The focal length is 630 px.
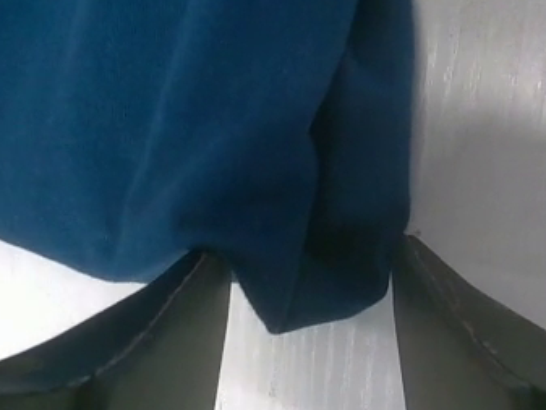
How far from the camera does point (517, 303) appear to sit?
0.142 meters

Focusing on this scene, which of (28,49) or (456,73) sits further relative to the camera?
(28,49)

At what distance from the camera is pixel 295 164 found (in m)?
0.147

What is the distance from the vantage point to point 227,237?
0.152 m

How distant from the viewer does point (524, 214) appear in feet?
0.454

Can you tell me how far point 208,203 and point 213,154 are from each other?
0.038ft

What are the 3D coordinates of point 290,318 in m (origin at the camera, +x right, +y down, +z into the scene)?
(0.005, 0.028, 0.159)

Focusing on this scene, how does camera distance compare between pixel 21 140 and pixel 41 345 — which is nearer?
pixel 41 345

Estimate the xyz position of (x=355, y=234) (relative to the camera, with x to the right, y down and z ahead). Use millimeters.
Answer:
(20, 7, 150)

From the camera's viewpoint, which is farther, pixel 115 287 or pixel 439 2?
pixel 115 287

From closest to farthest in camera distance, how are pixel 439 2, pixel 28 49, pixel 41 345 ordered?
pixel 41 345, pixel 439 2, pixel 28 49

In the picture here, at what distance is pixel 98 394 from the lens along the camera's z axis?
0.214 ft

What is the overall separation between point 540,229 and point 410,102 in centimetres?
4.1

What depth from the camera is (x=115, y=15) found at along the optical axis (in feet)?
0.570

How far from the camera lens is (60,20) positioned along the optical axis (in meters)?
0.192

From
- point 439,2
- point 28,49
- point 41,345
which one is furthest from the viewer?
point 28,49

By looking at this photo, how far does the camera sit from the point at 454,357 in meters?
0.086

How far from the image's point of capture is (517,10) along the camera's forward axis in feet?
0.435

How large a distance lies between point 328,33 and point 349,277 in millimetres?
58

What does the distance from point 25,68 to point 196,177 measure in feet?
0.280

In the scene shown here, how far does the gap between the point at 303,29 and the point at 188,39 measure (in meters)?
0.031

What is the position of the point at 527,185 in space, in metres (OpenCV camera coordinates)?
(0.057, -0.004, 0.137)
